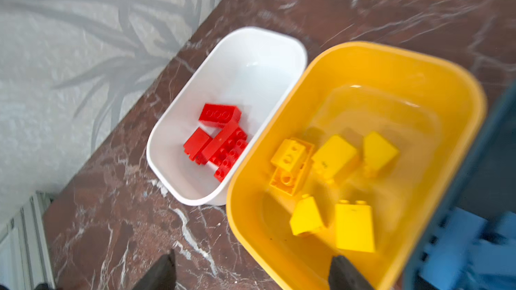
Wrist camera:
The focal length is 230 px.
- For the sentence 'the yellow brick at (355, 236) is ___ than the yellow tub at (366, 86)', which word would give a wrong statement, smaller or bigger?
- bigger
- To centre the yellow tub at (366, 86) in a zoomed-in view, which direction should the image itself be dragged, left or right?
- left
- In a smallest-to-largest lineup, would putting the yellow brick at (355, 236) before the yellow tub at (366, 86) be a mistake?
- no
